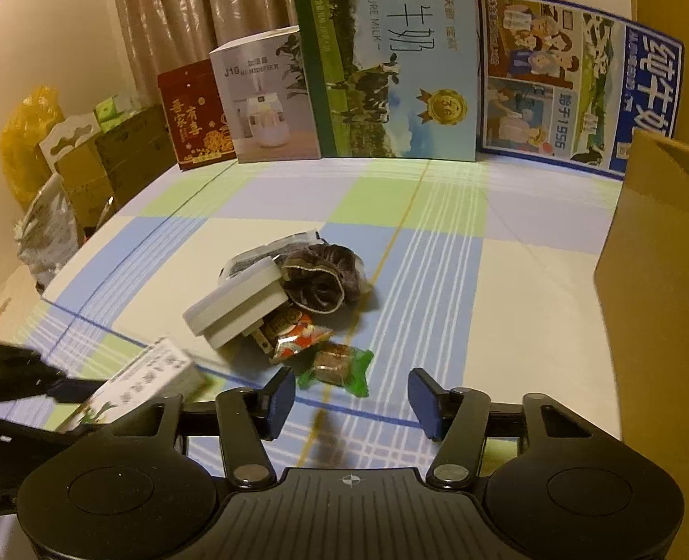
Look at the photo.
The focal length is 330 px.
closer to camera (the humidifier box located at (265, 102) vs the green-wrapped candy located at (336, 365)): The green-wrapped candy.
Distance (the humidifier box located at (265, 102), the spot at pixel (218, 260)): 23.6 cm.
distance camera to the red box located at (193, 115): 44.0 cm.
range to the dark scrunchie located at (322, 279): 20.5 cm.
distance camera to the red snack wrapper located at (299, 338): 19.6 cm.
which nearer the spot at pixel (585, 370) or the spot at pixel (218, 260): The spot at pixel (585, 370).
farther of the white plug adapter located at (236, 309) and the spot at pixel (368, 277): The spot at pixel (368, 277).
